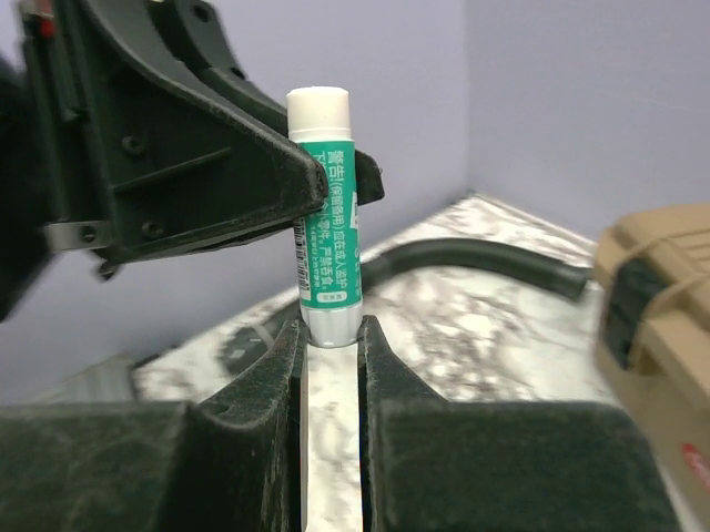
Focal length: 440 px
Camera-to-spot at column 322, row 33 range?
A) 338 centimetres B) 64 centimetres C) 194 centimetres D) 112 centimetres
B
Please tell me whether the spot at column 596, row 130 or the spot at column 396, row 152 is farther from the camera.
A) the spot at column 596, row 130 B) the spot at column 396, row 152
B
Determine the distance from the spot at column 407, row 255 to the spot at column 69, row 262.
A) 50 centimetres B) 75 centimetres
A
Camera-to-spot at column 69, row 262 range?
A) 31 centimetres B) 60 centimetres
B
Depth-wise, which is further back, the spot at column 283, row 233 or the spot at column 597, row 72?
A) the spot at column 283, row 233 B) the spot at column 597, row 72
A
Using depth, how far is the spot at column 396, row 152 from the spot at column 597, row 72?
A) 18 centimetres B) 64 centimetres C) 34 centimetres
C
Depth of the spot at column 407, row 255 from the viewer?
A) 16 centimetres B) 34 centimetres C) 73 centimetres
C
